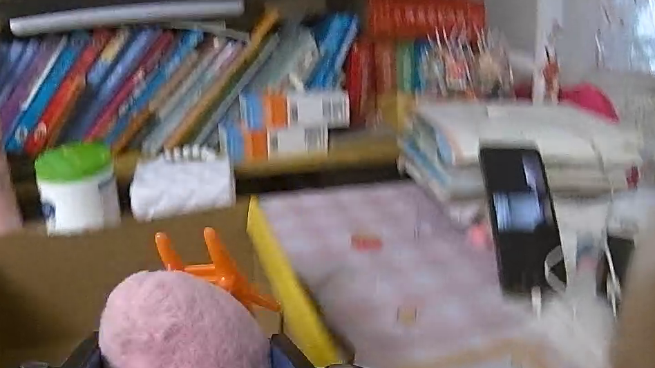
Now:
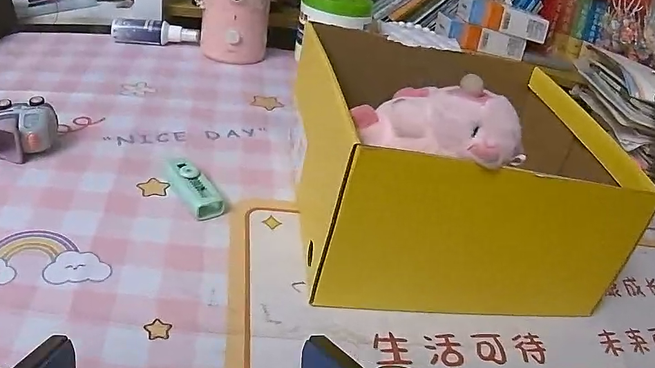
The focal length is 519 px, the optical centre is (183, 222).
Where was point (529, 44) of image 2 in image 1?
[331, 130]
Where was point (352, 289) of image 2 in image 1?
out of view
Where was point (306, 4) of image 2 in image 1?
[39, 177]
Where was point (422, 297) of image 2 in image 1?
out of view
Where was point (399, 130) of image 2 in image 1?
out of view
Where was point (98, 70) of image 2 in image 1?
out of view
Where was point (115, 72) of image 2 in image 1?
out of view
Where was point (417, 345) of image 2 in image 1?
out of view
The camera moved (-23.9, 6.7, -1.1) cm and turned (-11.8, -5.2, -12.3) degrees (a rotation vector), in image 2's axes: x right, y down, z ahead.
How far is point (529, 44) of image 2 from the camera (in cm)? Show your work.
In image 1: (331, 130)
Lens distortion: too large to triangulate
Depth by eye ≈ 66.8 cm
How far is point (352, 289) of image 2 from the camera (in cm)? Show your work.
In image 1: out of view, so can't triangulate
Depth by eye ≈ 30.5 cm
